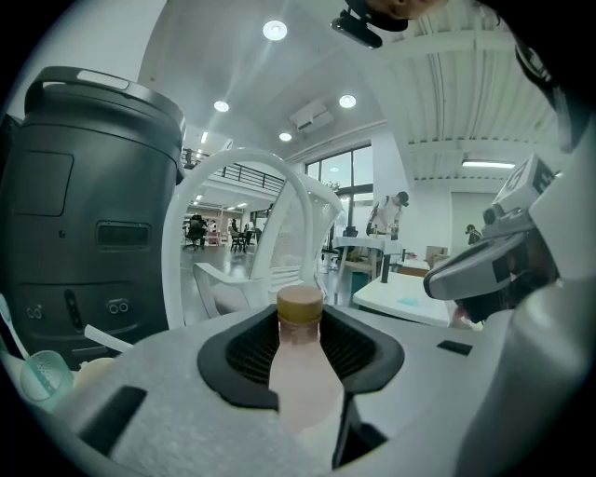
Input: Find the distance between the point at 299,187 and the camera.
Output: About 0.20 metres
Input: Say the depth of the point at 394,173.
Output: About 3.68 metres
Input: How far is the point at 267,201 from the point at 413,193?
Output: About 5.59 metres
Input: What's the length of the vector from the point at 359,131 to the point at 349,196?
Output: About 2.42 metres
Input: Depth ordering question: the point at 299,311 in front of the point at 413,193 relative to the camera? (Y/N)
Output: Y
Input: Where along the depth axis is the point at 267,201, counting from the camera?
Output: About 6.19 metres
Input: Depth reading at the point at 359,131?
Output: About 4.09 metres
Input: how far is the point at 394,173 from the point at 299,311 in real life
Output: About 5.11 metres
